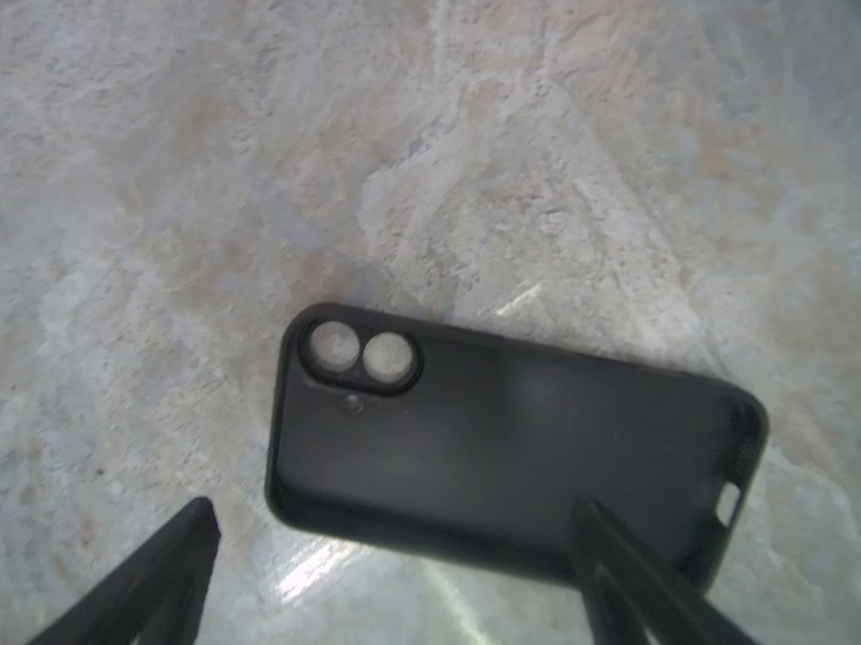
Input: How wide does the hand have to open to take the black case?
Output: approximately 7.8 centimeters
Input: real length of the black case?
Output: approximately 15.5 centimeters
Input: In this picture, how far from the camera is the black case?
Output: approximately 12.8 centimeters
